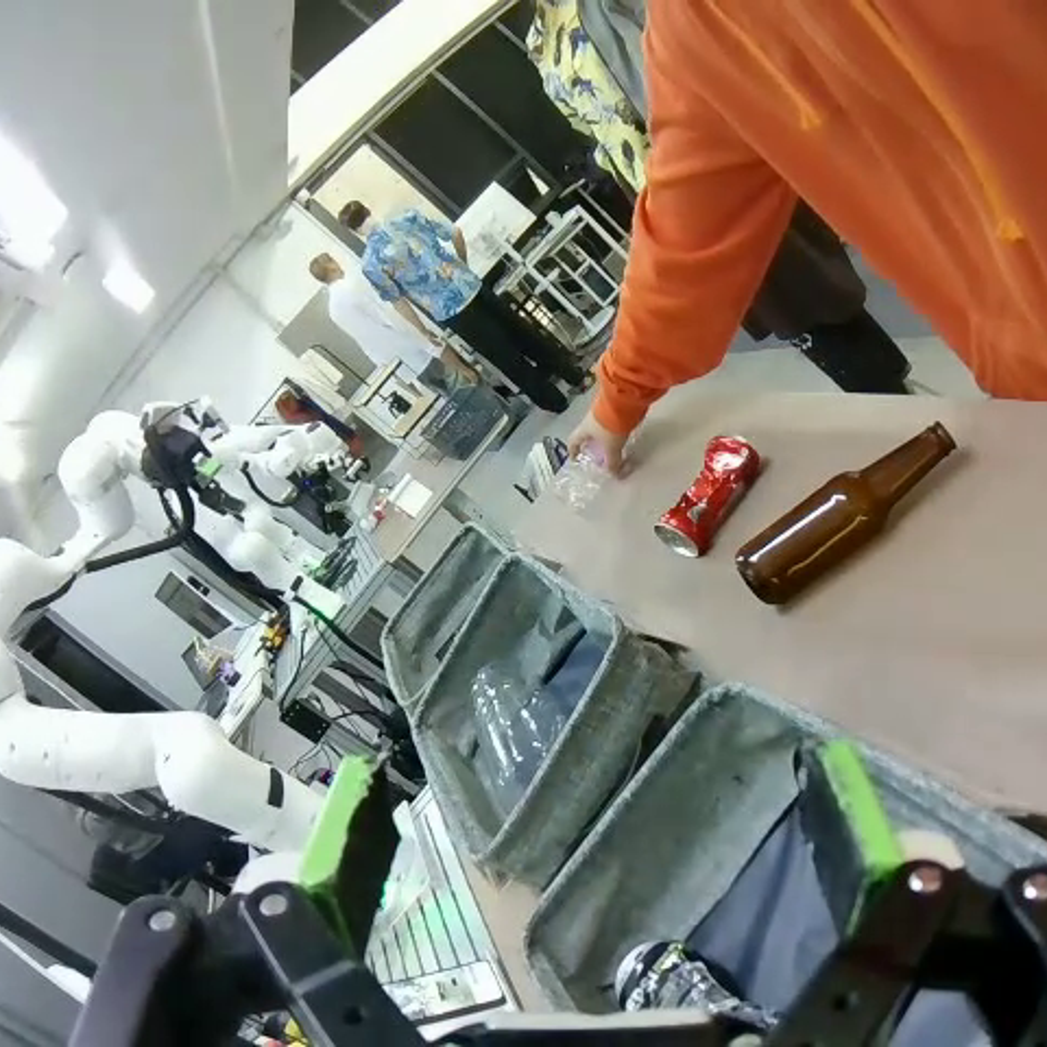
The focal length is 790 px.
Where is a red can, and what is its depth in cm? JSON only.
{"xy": [707, 494], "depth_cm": 75.7}
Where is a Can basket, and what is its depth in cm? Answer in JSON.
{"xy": [757, 731], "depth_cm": 47.8}
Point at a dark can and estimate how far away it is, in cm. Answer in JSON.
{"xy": [681, 984], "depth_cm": 38.2}
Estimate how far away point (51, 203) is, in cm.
243.7
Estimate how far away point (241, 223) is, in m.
4.805
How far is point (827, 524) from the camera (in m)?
0.571
